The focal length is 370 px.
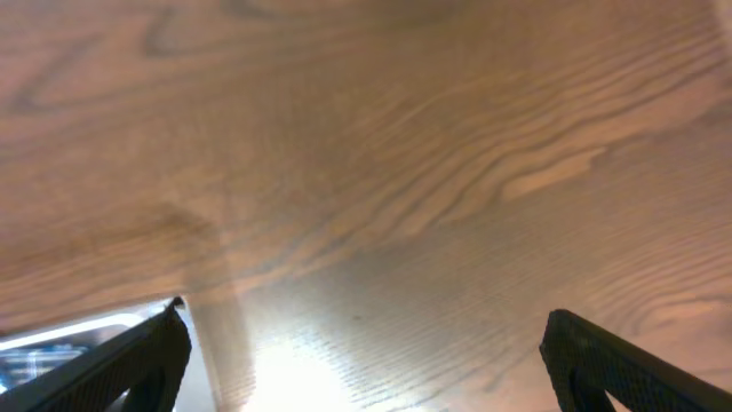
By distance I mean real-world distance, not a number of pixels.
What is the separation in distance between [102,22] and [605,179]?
519 millimetres

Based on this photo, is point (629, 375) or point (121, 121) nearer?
point (629, 375)

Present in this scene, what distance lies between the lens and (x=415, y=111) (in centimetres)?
36.6

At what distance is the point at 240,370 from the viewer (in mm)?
366

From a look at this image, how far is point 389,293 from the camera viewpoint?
369mm

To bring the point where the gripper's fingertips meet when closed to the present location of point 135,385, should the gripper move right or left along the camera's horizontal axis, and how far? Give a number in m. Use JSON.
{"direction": "left", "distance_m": 0.049}

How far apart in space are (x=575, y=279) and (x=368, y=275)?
0.211 metres

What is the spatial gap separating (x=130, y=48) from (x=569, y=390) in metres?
0.429

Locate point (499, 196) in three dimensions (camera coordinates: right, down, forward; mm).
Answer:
(136, -8, 370)

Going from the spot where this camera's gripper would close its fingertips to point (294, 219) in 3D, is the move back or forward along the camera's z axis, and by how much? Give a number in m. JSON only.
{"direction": "forward", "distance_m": 0.269}

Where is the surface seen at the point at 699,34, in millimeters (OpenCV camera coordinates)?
(341, -172, 373)

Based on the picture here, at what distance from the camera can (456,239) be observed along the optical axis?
1.213ft

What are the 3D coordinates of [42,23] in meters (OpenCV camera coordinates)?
(-0.305, -0.173, 0.351)

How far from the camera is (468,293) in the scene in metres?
0.371

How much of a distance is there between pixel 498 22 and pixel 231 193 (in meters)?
0.313

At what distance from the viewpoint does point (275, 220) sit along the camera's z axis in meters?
0.364

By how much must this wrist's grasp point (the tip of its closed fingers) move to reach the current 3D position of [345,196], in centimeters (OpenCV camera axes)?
(-1.6, -4.3, 27.0)

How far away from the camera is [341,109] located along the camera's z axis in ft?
1.192

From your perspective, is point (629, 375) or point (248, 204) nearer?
point (629, 375)

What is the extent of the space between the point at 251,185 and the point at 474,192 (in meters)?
0.220

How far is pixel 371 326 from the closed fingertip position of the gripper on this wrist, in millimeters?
288

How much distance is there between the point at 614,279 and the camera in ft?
1.233

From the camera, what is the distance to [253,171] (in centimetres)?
36.2

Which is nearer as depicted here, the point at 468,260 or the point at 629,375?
the point at 629,375

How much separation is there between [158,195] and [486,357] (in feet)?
1.193
